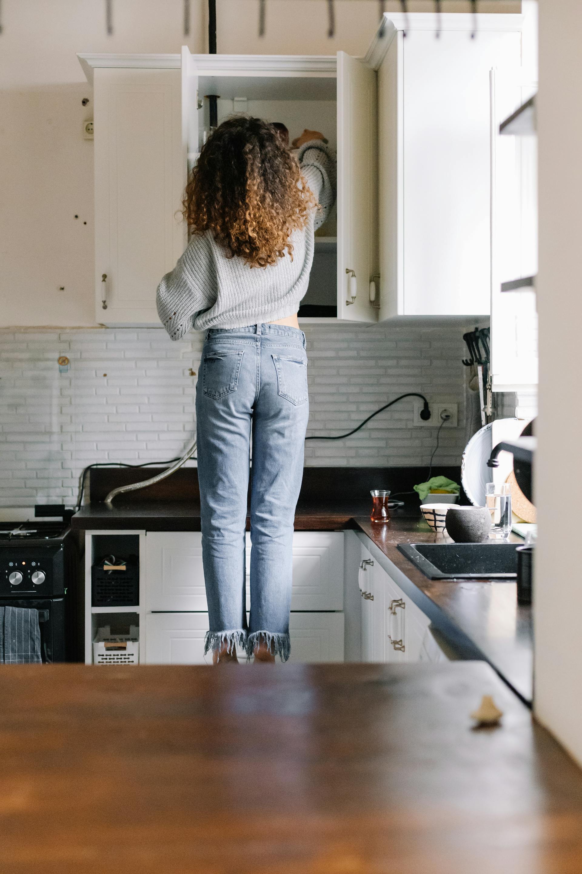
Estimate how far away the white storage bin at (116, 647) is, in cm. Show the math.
Edge pixels: (93, 644), (138, 644)
Real size ≈ 15.3 cm
Size in pixels = 138 - 93 = 45 px
Focal length ≈ 770 px
Distance = focal length · real size / size in pixels = 770 · 15.3 / 45 = 261.8 cm
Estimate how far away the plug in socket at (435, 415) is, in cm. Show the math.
Edge pixels: (413, 414), (458, 415)
Real size ≈ 17.8 cm
Size in pixels = √((458 - 413)² + (415 - 414)²) = 45 px
Distance = focal length · real size / size in pixels = 770 · 17.8 / 45 = 304.6 cm
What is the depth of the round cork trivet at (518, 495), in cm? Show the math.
Edge pixels: (507, 477), (535, 523)
Real size ≈ 15.6 cm
Size in pixels = √((535 - 507)² + (523 - 477)²) = 54 px
Distance = focal length · real size / size in pixels = 770 · 15.6 / 54 = 222.4 cm
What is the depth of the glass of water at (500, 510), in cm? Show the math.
Edge pixels: (498, 483), (499, 537)
Real size ≈ 14.1 cm
Size in pixels = √((499 - 498)² + (537 - 483)²) = 54 px
Distance = focal length · real size / size in pixels = 770 · 14.1 / 54 = 201.1 cm
